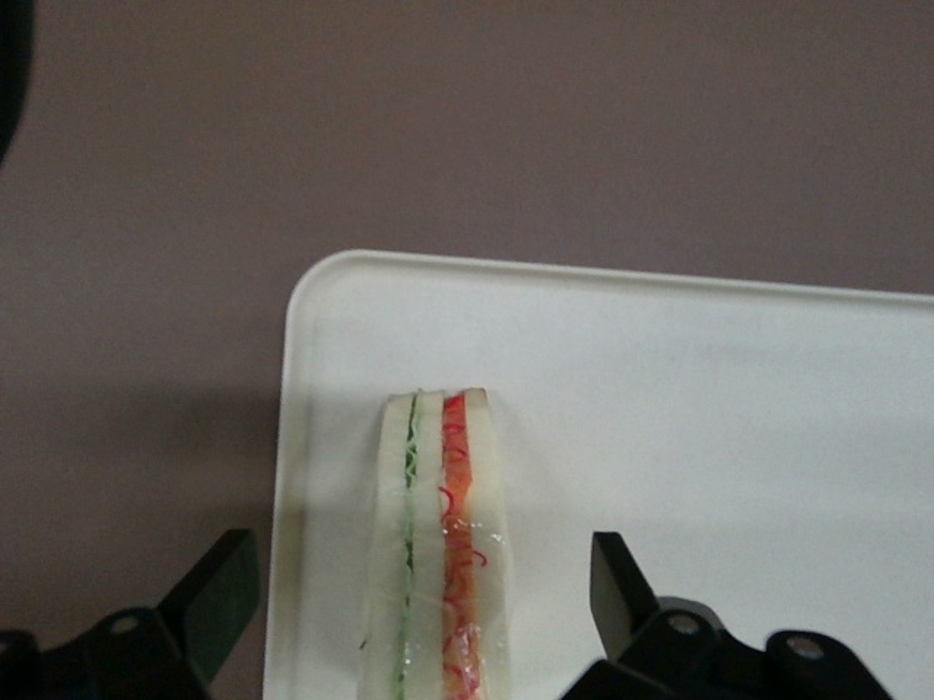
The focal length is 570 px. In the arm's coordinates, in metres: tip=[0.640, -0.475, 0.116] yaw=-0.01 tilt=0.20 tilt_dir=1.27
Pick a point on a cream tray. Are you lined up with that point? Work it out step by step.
Cream tray: at (701, 409)
Spot straight below the gripper: (430, 494)
Gap right in the image ≈ 0.136 m
Gap up in the image ≈ 0.028 m
Image right, in the arm's axes = (cos(yaw), sin(yaw)) = (cos(-0.01), sin(-0.01)) = (1.000, -0.010)
Image up, in the arm's axes = (-sin(yaw), cos(yaw)) = (0.010, 1.000)
Move = gap right × image right + gap up × image up = 0.136 × (1.000, -0.010) + 0.028 × (0.010, 1.000) = (0.136, 0.027) m
New position = tip + move = (0.640, -0.475) + (0.136, 0.027) = (0.776, -0.448) m
Length of the move = √(0.136² + 0.027²) = 0.139 m
Lined up (within 0.02 m)? 0.139 ≥ 0.02, so no
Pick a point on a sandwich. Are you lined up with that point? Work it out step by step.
Sandwich: at (445, 569)
Spot straight below the gripper: (430, 494)
Gap right in the image ≈ 0.006 m
Gap up in the image ≈ -0.022 m
Image right, in the arm's axes = (cos(yaw), sin(yaw)) = (cos(-0.01), sin(-0.01)) = (1.000, -0.010)
Image up, in the arm's axes = (-sin(yaw), cos(yaw)) = (0.010, 1.000)
Move = gap right × image right + gap up × image up = 0.006 × (1.000, -0.010) + (-0.022) × (0.010, 1.000) = (0.006, -0.022) m
New position = tip + move = (0.640, -0.475) + (0.006, -0.022) = (0.646, -0.497) m
Length of the move = √(0.006² + (-0.022)²) = 0.023 m
Lined up (within 0.02 m)? 0.023 ≥ 0.02, so no
